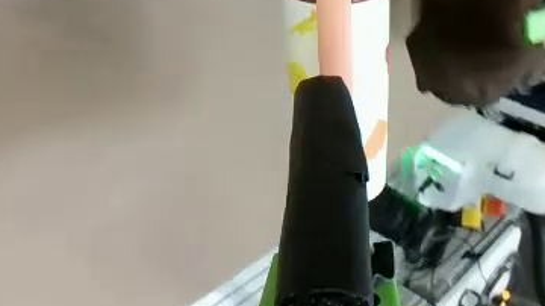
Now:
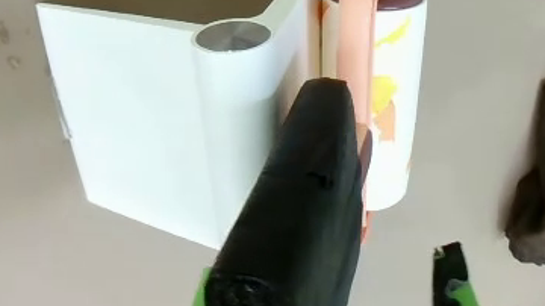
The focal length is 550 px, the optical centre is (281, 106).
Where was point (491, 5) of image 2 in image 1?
out of view
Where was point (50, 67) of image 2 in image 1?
out of view
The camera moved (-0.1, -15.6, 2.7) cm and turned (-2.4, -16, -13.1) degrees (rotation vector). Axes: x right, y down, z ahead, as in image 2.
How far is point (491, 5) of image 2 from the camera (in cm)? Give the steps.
Same point in image 1: out of view, so can't triangulate
Depth ≈ 30.0 cm
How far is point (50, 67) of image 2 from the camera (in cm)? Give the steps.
Same point in image 1: out of view, so can't triangulate
Depth ≈ 22.4 cm
